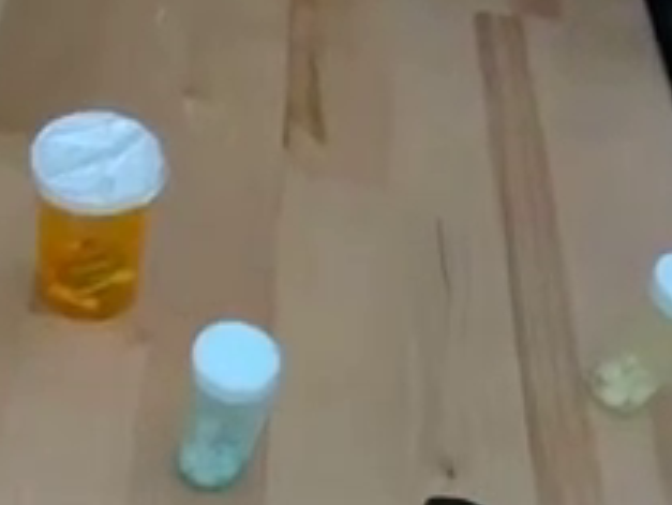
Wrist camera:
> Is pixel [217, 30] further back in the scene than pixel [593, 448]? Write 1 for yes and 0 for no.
1
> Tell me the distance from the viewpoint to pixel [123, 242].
About 0.366 m.
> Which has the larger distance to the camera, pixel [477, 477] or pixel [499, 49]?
Pixel [499, 49].
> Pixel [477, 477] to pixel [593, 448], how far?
About 0.048 m.
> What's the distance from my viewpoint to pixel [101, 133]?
About 0.360 m.
